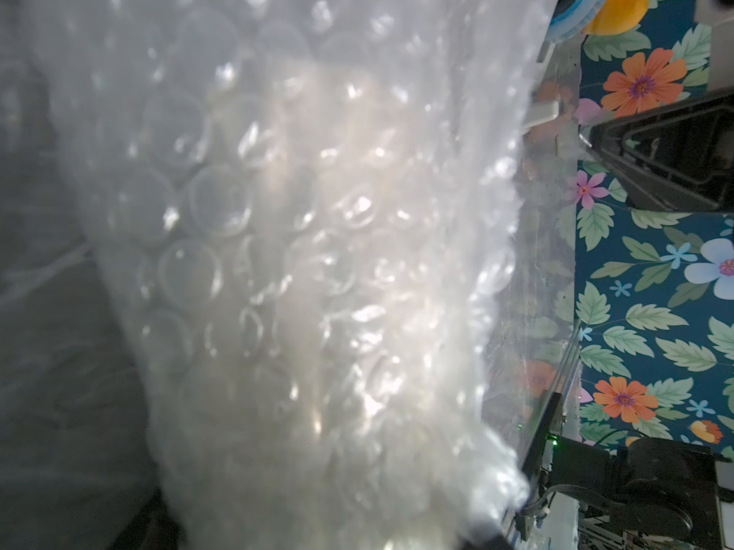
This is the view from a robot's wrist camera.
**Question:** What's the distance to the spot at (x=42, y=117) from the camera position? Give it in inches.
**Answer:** 2.3 in

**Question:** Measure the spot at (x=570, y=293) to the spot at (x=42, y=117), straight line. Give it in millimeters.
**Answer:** 684 mm

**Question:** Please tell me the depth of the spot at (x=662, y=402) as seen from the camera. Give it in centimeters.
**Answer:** 64.4 cm

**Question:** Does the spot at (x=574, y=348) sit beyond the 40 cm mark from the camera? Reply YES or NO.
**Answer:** YES

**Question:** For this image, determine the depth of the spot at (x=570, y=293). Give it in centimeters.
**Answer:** 60.9 cm

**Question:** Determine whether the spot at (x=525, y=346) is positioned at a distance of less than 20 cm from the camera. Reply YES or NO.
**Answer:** NO

